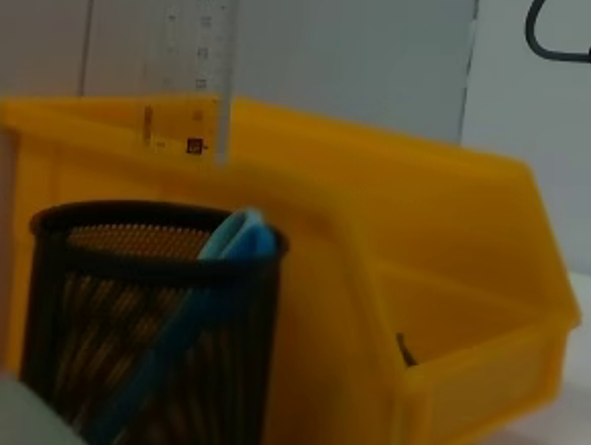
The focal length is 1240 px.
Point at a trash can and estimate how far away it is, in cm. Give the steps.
Pixel: (147, 350)
Edges: (24, 365), (268, 384)
Apparent size = sqrt((268 - 24)**2 + (384 - 365)**2) = 245 px
Actual size ~ 7.7 cm
Depth = focal length * actual size / apparent size = 1240 * 7.7 / 245 = 39.0 cm
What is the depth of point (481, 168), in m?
0.549
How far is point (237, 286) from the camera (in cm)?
38.2
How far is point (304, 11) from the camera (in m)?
0.723
